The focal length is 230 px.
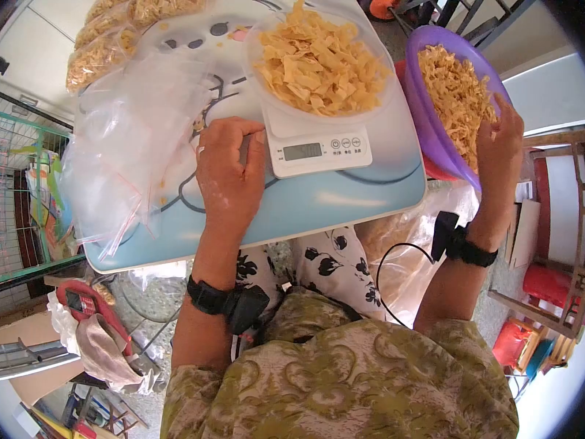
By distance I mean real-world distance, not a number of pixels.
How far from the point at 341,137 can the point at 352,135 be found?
0.054 ft

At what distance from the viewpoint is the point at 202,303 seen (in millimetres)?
241

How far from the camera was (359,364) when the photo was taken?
7.66 inches

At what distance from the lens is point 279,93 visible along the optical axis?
0.626 feet

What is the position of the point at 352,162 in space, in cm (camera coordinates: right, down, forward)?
(7.8, -7.3, 28.1)

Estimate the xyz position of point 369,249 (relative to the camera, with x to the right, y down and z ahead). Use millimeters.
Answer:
(178, 69, 498)

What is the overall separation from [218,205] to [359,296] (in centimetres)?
29.0

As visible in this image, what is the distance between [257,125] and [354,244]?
0.843 ft

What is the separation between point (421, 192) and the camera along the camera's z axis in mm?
321

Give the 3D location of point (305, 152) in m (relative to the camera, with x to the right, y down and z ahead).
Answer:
(0.017, -0.084, 0.272)

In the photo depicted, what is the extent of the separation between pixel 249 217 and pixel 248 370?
0.580ft

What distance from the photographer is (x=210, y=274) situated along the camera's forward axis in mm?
240

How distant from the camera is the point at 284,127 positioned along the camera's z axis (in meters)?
0.239

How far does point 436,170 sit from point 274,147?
0.361m

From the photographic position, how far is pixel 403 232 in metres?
0.484

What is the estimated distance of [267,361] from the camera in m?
0.227

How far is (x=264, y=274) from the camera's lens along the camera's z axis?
370 mm
